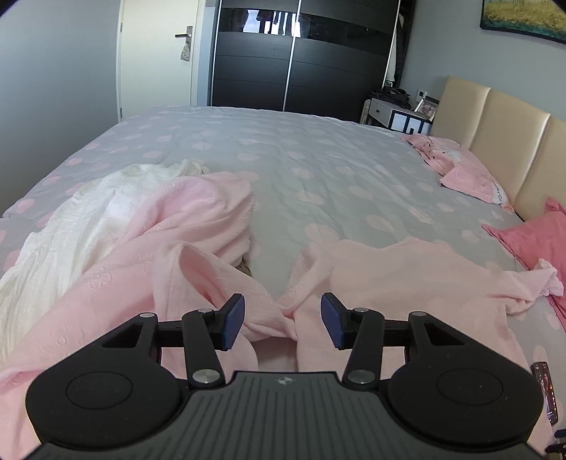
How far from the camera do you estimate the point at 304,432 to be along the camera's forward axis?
0.139 feet

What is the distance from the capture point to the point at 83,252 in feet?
0.749

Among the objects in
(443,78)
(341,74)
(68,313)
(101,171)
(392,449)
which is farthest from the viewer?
(341,74)

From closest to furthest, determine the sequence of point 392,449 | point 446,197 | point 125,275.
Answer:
point 392,449, point 125,275, point 446,197

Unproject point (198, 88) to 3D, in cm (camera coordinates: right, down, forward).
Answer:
(-76.2, -129.8, 199.6)

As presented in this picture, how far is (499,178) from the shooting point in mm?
991

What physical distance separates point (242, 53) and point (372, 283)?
88.86 inches

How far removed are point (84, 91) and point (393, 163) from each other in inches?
85.87

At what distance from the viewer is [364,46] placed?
6.133 ft

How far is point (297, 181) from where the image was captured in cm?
72.1

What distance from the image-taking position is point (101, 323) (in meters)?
0.182

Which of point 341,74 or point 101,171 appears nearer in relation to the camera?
point 101,171

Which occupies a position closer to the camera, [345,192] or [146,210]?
[146,210]

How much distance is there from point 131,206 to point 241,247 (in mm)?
172

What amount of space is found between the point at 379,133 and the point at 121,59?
229.6 centimetres

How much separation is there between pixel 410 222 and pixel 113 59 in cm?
259.8

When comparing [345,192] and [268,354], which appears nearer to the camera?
[268,354]

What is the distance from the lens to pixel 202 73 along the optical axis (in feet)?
6.265

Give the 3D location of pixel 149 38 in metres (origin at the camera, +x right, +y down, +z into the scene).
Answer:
(-1.181, -1.728, 1.611)

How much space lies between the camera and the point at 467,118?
1192 millimetres

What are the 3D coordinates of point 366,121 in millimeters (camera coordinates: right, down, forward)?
(707, -992, 2079)

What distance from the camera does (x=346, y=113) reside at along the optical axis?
2.236m

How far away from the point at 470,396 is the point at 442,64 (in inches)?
88.90
